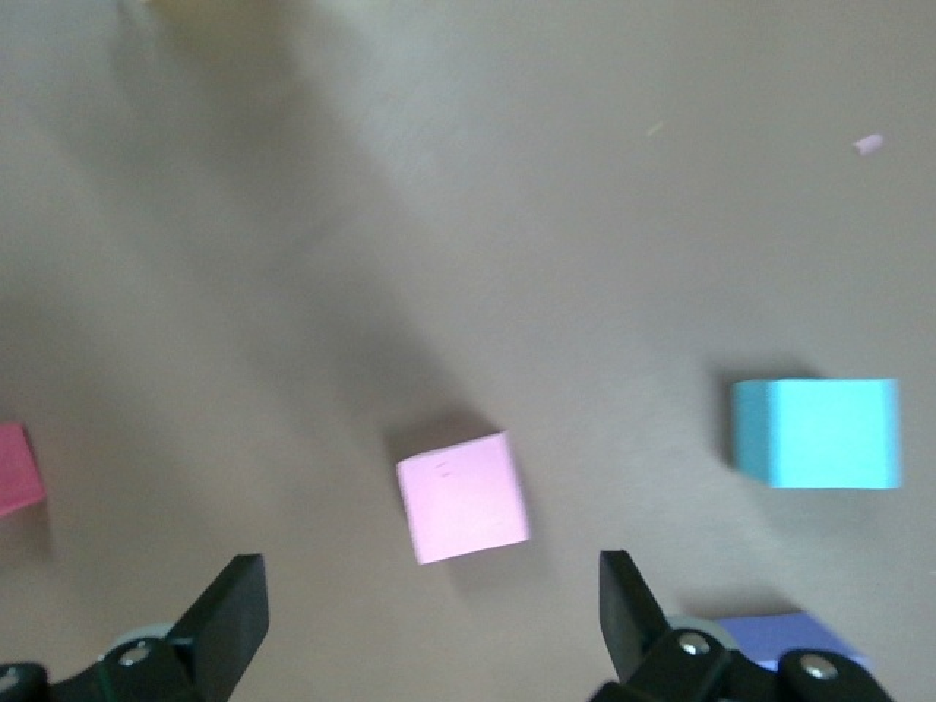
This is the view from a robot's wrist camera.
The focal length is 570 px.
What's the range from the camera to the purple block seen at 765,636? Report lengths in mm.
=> 324 mm.
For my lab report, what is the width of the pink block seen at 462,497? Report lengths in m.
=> 0.065 m.
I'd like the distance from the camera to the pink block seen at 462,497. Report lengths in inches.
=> 12.7 in.
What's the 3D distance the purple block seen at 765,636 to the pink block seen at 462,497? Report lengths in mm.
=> 193 mm.
